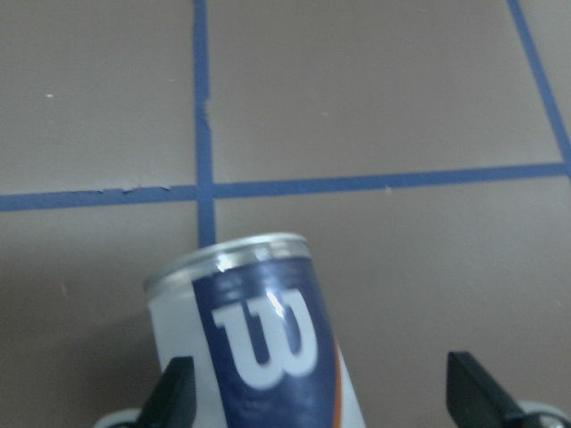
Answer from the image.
<question>Tell me the distance between the camera and the surface at (500, 111). Give it in mm. Number only.</question>
<answer>281</answer>
<question>The surface at (492, 160) — depth, in mm? Number only.</question>
<answer>267</answer>
<question>I'd like to know how much farther the surface at (311, 162) is than the surface at (452, 357) from where the camera is. Give it in mm. Number only.</question>
<answer>113</answer>
<question>For the log: distance between the surface at (21, 358) and the surface at (452, 357), in mm? Number only.</question>
<answer>198</answer>
<question>Estimate the camera's range to the surface at (97, 90). Give it in mm. Number only.</question>
<answer>256</answer>
